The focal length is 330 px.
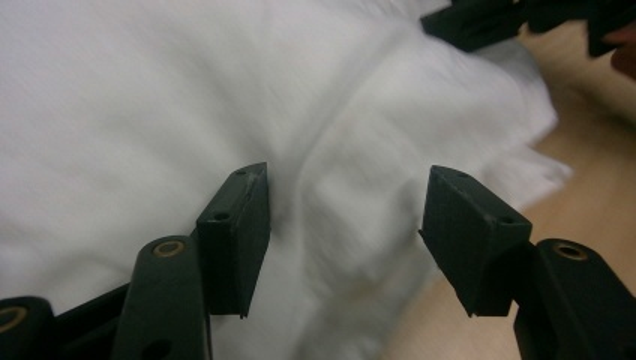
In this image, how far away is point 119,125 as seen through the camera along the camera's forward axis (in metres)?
0.128

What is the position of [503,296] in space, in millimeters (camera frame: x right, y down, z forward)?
(44, 27, 77)

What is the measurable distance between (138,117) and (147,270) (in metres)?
0.089

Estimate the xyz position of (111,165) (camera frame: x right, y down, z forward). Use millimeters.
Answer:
(-74, -5, 117)

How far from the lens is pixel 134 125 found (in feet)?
0.425

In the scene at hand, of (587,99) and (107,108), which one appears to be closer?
(107,108)

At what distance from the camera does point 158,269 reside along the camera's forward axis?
2.55 inches

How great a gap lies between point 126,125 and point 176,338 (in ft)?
0.346

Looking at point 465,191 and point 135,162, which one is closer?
point 465,191

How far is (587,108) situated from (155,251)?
29.1 centimetres

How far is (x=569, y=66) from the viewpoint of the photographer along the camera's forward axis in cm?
25.7

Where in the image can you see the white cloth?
(345, 150)

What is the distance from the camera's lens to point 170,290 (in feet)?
0.198

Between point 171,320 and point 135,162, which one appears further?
point 135,162

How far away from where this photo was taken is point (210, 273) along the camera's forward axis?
0.075 meters

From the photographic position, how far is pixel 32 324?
5.3 cm

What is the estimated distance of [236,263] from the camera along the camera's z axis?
0.240ft

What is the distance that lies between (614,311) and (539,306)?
1.3 centimetres
